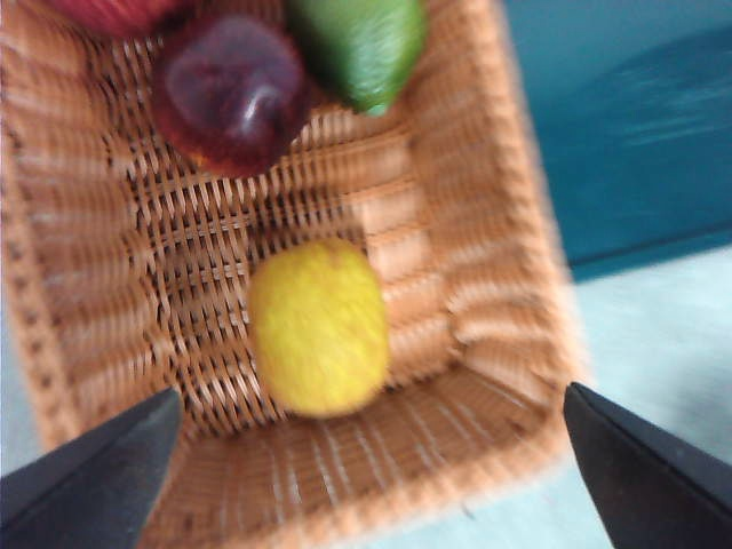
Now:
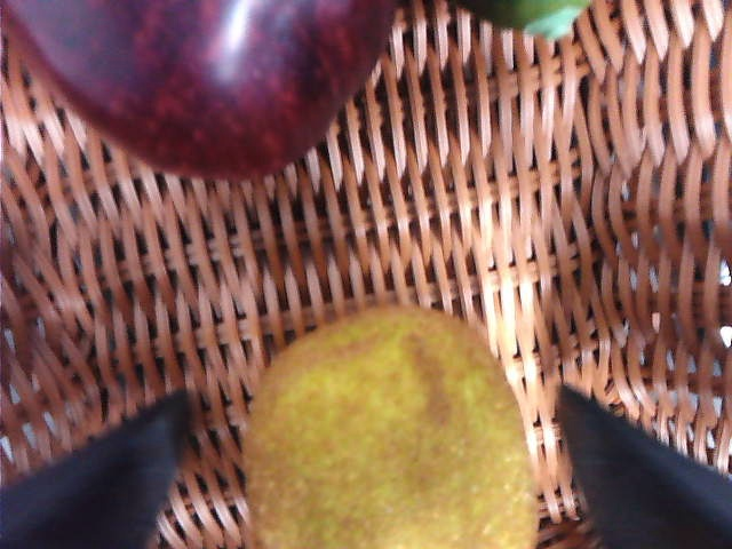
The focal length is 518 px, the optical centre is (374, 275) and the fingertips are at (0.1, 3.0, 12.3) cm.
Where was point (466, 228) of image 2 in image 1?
[355, 212]
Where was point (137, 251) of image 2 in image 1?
[183, 225]
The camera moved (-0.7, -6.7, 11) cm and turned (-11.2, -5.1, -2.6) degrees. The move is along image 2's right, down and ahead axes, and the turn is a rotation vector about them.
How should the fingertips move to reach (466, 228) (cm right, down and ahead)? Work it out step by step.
In image 1: (355, 212)
Lens distortion: small
With the camera's turn undone = (355, 212) rotated by (11.2, 5.1, 2.6) degrees = (407, 105)
Disparity in y = 105 − 228 = -123 px
Pixels from centre = 105 − 275 = -170 px
Depth = (focal length × move down − pixels from centre × move ahead) ÷ disparity = (518 × (-6.7) − (-170) × 11) ÷ (-123) = (-3470.6 − (-1870)) ÷ (-123) = -1600.6 ÷ (-123) = 13.0 cm
Right of the camera = (x − centre x) × depth ÷ focal length = (466 − 374) × 13.0 ÷ 518 = 2.3 cm
Down from the camera = (y − centre y) × depth ÷ focal length = (228 − 275) × 13.0 ÷ 518 = -1.2 cm
From the fingertips = (right, down, depth) − fingertips = (2.3, -1.2, 13.0) − (0.1, 3.0, 12.3) = (2.2, -4.2, 0.7) cm
Would closing now pinch that exact spot? no
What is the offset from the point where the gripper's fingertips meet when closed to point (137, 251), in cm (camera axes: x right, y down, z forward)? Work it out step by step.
In image 1: (183, 225)
Lens distortion: small
With the camera's turn undone = (183, 225) rotated by (11.2, 5.1, 2.6) degrees = (232, 115)
Disparity in y = 115 − 251 = -136 px
Pixels from centre = 115 − 275 = -160 px
Depth = (focal length × move down − pixels from centre × move ahead) ÷ disparity = (518 × (-6.7) − (-160) × 11) ÷ (-136) = (-3470.6 − (-1760)) ÷ (-136) = -1710.6 ÷ (-136) = 12.6 cm
Right of the camera = (x − centre x) × depth ÷ focal length = (137 − 374) × 12.6 ÷ 518 = -5.8 cm
Down from the camera = (y − centre y) × depth ÷ focal length = (251 − 275) × 12.6 ÷ 518 = -0.6 cm
From the fingertips = (right, down, depth) − fingertips = (-5.8, -0.6, 12.6) − (0.1, 3.0, 12.3) = (-5.9, -3.6, 0.3) cm
Would closing now pinch that exact spot? no
